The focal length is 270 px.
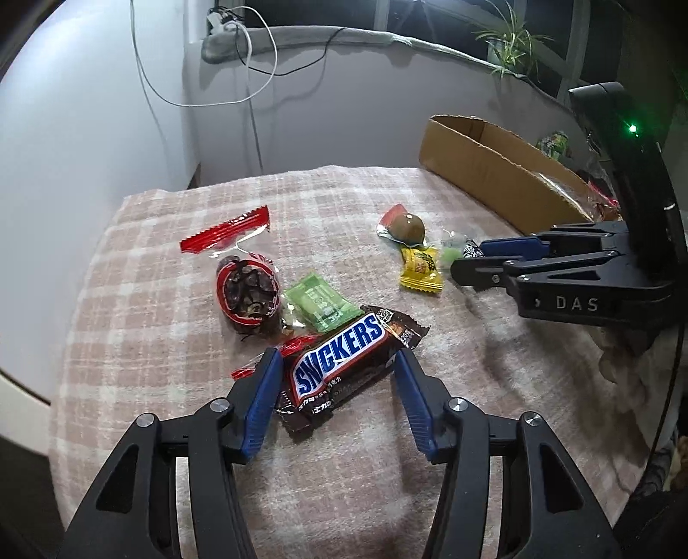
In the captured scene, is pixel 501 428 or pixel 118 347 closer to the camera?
pixel 501 428

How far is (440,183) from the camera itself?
260mm

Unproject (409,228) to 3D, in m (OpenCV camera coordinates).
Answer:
(0.050, -0.041, 0.182)

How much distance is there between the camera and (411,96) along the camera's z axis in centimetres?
52.6

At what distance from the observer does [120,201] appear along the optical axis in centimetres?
20.2

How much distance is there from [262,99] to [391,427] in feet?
2.106

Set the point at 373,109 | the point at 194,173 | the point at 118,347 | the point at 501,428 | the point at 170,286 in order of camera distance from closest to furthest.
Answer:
the point at 501,428
the point at 118,347
the point at 170,286
the point at 194,173
the point at 373,109

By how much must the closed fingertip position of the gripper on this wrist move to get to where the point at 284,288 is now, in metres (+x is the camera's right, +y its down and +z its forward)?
(-0.033, -0.033, 0.027)

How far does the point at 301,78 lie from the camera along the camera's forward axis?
454mm

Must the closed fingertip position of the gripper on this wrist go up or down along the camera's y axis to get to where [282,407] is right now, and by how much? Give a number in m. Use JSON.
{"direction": "down", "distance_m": 0.018}

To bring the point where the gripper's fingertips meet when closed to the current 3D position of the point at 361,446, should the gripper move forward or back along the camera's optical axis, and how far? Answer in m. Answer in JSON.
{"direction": "back", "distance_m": 0.028}

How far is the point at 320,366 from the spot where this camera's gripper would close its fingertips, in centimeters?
2.3

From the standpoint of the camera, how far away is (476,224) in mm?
218

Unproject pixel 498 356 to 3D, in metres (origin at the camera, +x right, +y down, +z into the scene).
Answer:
(0.096, 0.042, 0.135)

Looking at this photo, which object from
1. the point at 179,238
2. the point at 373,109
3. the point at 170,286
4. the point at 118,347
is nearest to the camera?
the point at 118,347

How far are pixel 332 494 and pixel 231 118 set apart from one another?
2.203 ft

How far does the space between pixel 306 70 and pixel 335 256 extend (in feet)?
1.753

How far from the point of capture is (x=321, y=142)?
594 millimetres

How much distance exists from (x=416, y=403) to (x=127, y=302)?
0.594ft

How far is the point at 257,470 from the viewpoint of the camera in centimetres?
9.1

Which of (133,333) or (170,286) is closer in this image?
(133,333)

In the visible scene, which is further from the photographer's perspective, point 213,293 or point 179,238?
point 179,238

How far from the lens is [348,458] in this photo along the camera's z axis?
0.322 ft

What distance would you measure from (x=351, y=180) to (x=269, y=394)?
0.208 m

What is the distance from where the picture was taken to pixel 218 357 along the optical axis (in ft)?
0.412

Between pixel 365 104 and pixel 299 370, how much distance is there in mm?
641

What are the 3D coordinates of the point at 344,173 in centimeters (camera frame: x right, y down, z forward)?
(0.5, -11.3, 24.9)
